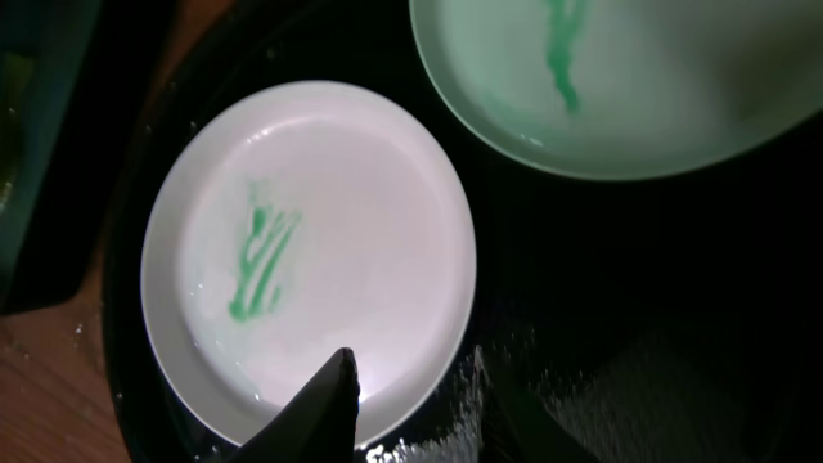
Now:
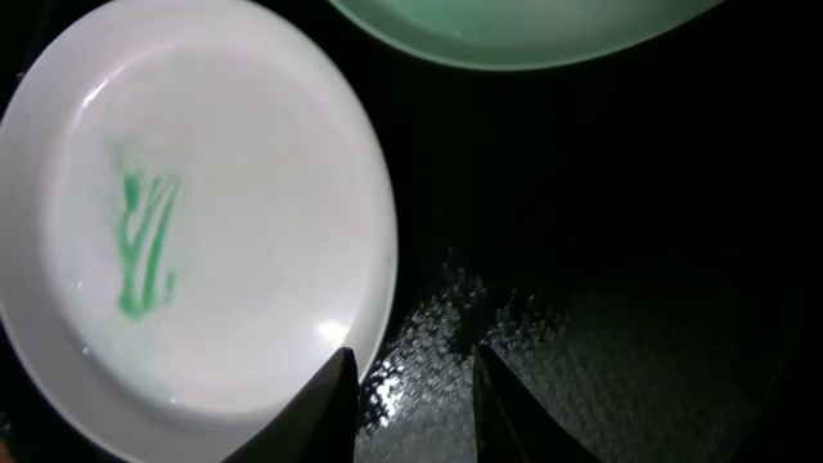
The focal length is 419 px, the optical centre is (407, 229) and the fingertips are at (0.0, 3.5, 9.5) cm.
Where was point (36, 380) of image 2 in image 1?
[158, 359]
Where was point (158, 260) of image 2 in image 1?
[269, 278]
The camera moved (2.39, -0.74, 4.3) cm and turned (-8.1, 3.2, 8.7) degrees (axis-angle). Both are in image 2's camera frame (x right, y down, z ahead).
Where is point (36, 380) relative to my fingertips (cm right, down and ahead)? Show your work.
Same point in image 1: (158, 359)
Lens distortion: small
With the camera's turn undone = (158, 359) rotated by (8.1, -3.2, -8.7) degrees = (154, 337)
Shift in x = 154 - 36 = 118 px
Pixels from centre = 154 - 407 = -253 px
Depth = (focal length · move right - pixels from centre · move ahead) / shift = (419 · 2.39 - (-253) · 4.3) / 118 = (1001.41 - (-1087.9)) / 118 = 2089.31 / 118 = 17.7 cm
Right of the camera ≈ -15.9 cm
Down from the camera ≈ 6.4 cm
Offset = (right, down, depth) - fingertips = (-15.9, 6.4, 17.7) - (0.0, 3.5, 9.5) = (-15.9, 2.9, 8.2) cm
If I closed now, would that point be between the fingertips? no
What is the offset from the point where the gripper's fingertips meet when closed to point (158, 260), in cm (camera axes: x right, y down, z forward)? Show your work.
Same point in image 1: (269, 278)
Lens distortion: small
With the camera's turn undone = (269, 278) rotated by (8.1, -3.2, -8.7) degrees = (249, 241)
Shift in x = 249 - 158 = 91 px
Pixels from centre = 249 - 407 = -158 px
Depth = (focal length · move right - pixels from centre · move ahead) / shift = (419 · 2.39 - (-158) · 4.3) / 91 = (1001.41 - (-679.4)) / 91 = 1680.81 / 91 = 18.5 cm
Right of the camera = (x - centre x) · depth / focal length = (158 - 407) · 18.5 / 419 = -11.0 cm
Down from the camera = (y - centre y) · depth / focal length = (260 - 229) · 18.5 / 419 = 1.4 cm
Offset = (right, down, depth) - fingertips = (-11.0, 1.4, 18.5) - (0.0, 3.5, 9.5) = (-11.0, -2.1, 9.0) cm
If I closed now, would that point be between the fingertips? no
